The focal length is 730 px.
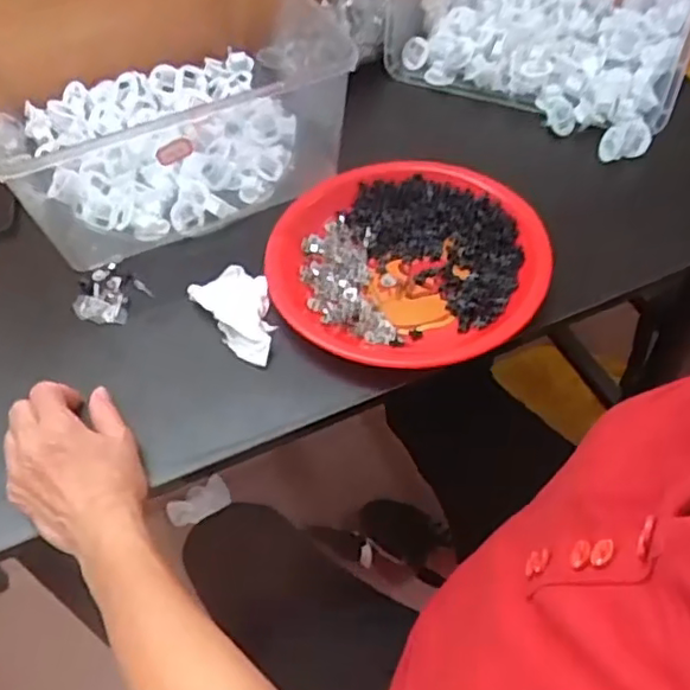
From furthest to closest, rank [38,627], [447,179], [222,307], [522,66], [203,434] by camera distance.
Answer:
[38,627] > [522,66] > [447,179] > [222,307] > [203,434]

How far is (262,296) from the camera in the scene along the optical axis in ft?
2.025

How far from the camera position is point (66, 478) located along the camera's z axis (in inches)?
19.15

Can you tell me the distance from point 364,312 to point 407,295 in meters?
0.043

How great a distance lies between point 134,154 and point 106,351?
0.228 metres

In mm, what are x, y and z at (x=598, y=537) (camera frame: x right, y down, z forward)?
(107, 82, 310)

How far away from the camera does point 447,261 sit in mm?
629

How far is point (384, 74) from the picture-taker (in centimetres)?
81.4

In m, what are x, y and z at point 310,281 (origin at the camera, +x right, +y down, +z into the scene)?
(-0.030, -0.054, 0.626)

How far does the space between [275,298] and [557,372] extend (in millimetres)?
932

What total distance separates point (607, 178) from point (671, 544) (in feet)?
1.663

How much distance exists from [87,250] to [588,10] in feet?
1.867

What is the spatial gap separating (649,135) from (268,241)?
371 mm

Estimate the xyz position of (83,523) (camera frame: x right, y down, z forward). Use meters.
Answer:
(-0.171, 0.116, 0.478)

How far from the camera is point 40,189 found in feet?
2.323

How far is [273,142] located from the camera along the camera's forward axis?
729mm

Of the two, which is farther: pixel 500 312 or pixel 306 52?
pixel 306 52

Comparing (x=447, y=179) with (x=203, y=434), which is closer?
(x=203, y=434)

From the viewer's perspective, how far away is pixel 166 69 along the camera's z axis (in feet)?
2.534

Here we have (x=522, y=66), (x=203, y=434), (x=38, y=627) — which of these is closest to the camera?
(x=203, y=434)

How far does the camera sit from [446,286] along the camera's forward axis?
60.8cm

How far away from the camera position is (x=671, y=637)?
239 millimetres

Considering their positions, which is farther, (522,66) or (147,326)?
(522,66)
